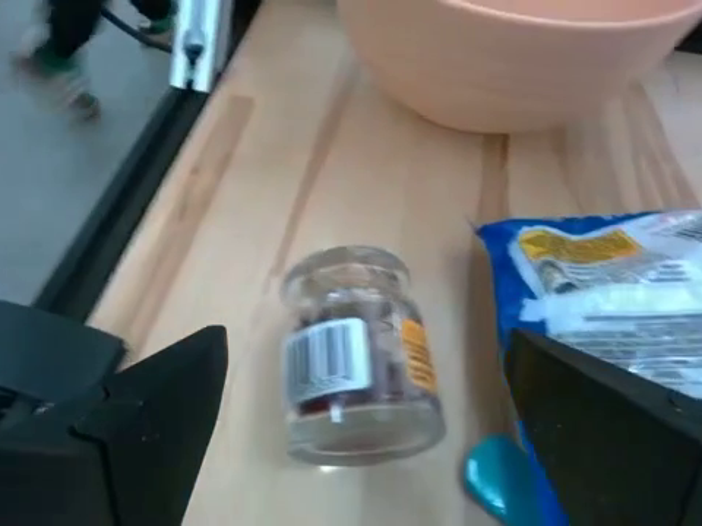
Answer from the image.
(1) Using depth, how far is the blue snack bag at <674, 292> from the pink bowl at <515, 59>? (Unit: m)
Solution: Approx. 0.09 metres.
(2) Please tell me the depth of the pink bowl at <515, 59> as seen from the camera. (Unit: m)
Solution: Approx. 0.16 metres.
(3) For the log: distance between the surface at <457, 402> and the surface at <240, 453>? (Unit: m)
Solution: Approx. 0.07 metres.
(4) The blue snack bag at <674, 292> is how far from the camera? (Unit: m)
Solution: Approx. 0.13 metres.
